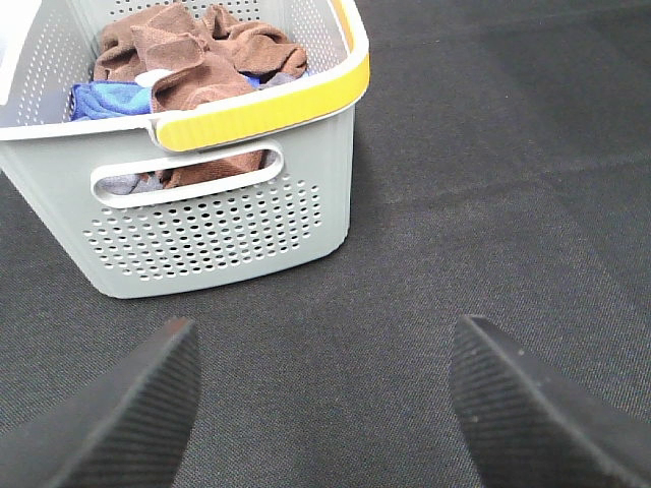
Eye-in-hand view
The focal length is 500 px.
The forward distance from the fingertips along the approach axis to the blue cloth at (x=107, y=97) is 0.400 m.
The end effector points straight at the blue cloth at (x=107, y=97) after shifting 0.203 m to the left and 0.012 m up.
